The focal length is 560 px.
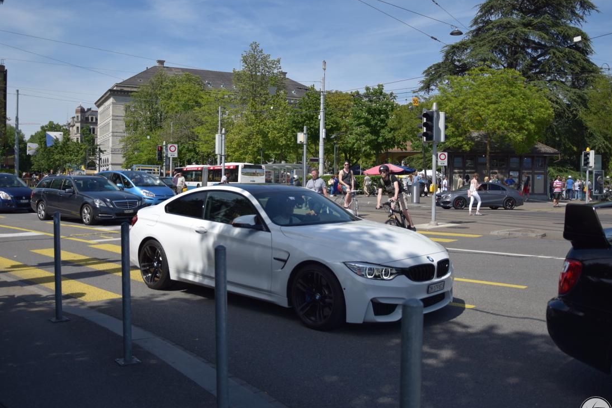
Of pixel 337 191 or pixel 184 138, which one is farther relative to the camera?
pixel 184 138

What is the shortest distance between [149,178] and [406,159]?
139 feet

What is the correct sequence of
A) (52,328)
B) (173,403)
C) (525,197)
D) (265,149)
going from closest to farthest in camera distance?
(173,403) < (52,328) < (525,197) < (265,149)

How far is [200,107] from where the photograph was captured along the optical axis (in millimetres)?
57891

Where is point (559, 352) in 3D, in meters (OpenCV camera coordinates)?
(2.17, 1.27, 4.81)

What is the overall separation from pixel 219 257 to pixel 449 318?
11.7 ft

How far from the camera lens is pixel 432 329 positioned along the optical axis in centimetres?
550

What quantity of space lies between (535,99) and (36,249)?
35185 millimetres

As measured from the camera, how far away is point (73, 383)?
159 inches

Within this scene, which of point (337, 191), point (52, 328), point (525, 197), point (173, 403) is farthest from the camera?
point (525, 197)

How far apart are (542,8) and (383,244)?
48070 mm

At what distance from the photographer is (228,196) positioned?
21.9ft

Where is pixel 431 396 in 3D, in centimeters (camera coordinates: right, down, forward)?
(87, 134, 391)

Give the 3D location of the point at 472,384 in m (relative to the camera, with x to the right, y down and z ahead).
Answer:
(1.22, 1.32, 4.13)

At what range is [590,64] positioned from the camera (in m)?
46.2

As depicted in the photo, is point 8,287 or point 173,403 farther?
point 8,287

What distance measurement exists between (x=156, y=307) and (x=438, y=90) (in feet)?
124

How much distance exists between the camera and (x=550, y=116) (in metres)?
39.3

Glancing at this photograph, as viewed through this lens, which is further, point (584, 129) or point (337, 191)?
point (584, 129)

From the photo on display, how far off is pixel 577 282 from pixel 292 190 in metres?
3.72

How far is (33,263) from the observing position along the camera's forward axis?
977 centimetres

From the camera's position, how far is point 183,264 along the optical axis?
6.92 m

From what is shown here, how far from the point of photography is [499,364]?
4548 mm
